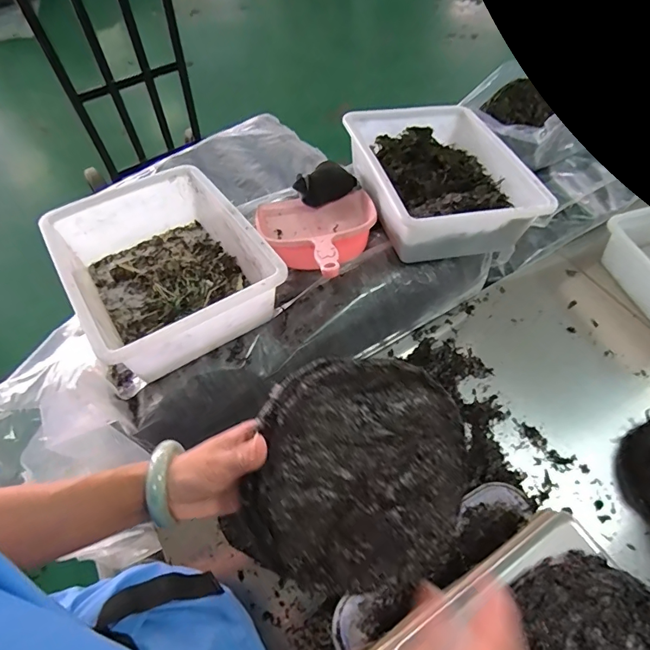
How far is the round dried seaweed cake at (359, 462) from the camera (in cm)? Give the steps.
Opposite edges: (219, 519), (458, 517)
Real span ≈ 20.9 cm
Apparent span = √((458 - 219)² + (519 - 517)²) = 239 px
Focal length ≈ 440 px
Distance = focal length · real span / apparent span = 440 · 20.9 / 239 = 38.5 cm
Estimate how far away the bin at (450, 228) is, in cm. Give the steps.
Opposite edges: (362, 186), (546, 187)
Real span ≈ 34.9 cm
Apparent span = √((546 - 362)² + (187 - 186)²) = 184 px
Distance = focal length · real span / apparent span = 440 · 34.9 / 184 = 83.5 cm
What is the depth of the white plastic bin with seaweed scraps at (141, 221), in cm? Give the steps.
Opposite edges: (86, 337), (270, 245)
Real span ≈ 33.2 cm
Apparent span = √((270 - 86)² + (337 - 245)²) = 206 px
Distance = focal length · real span / apparent span = 440 · 33.2 / 206 = 70.9 cm
